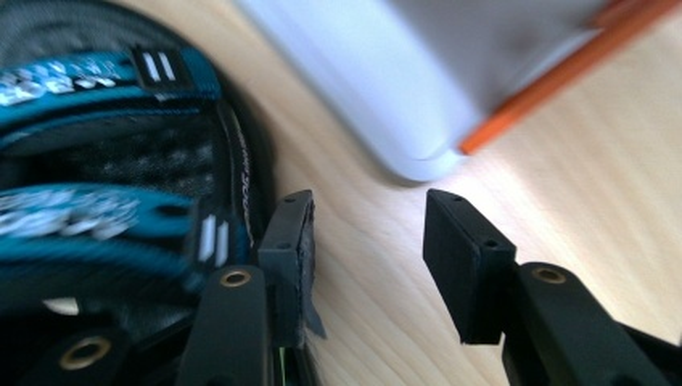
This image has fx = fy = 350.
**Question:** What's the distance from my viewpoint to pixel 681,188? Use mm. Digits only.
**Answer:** 199

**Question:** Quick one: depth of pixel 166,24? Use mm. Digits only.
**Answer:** 156

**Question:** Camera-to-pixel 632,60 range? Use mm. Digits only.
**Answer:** 206

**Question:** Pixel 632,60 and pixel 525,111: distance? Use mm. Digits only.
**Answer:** 128

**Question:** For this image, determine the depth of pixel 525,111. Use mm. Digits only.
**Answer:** 140

